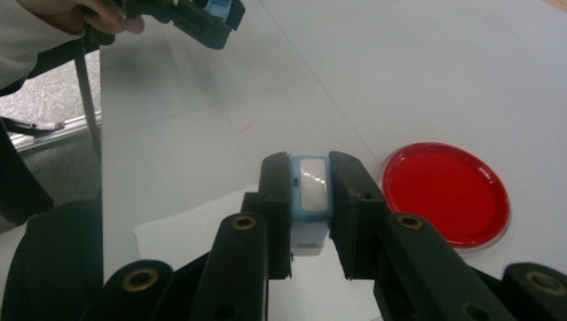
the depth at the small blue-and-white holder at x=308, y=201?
about 9.1 centimeters
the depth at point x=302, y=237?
about 9.8 centimeters
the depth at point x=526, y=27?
about 30.3 centimeters
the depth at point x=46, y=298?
about 24.0 centimeters
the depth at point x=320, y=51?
about 29.8 centimeters
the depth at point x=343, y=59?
about 28.9 centimeters
